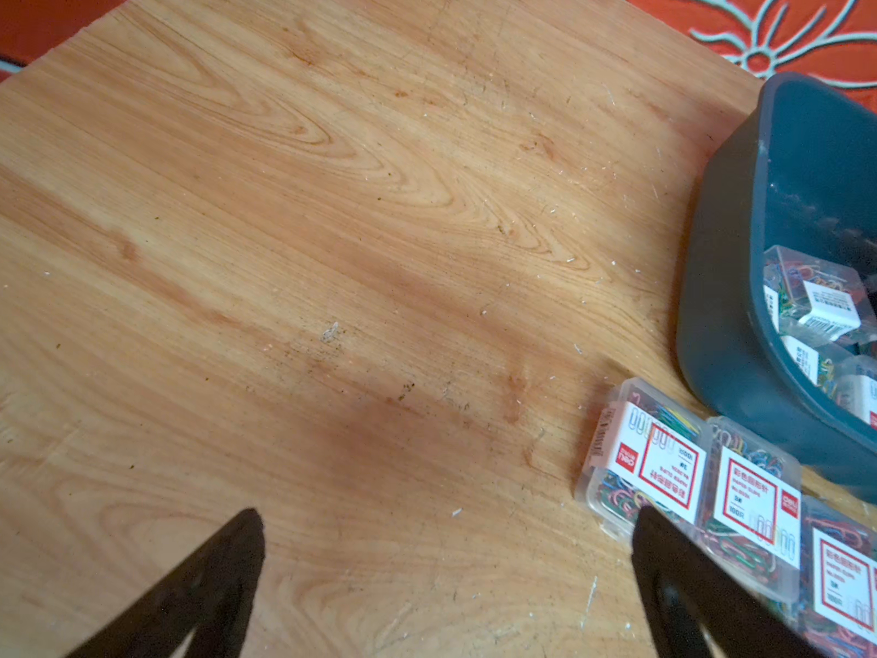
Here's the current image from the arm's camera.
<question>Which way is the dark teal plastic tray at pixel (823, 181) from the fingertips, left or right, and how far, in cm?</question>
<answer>Right 30.2 centimetres</answer>
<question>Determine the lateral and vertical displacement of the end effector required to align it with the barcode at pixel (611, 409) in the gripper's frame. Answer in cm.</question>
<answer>Right 8.6 centimetres / down 4.0 centimetres</answer>
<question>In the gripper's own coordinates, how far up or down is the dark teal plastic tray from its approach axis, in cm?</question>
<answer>Up 4.6 centimetres</answer>
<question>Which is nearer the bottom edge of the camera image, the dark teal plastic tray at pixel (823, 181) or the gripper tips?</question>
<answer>The gripper tips</answer>
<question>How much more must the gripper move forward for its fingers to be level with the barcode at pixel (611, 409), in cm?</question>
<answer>9.1 centimetres</answer>
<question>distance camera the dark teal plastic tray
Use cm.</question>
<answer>29.6 centimetres</answer>
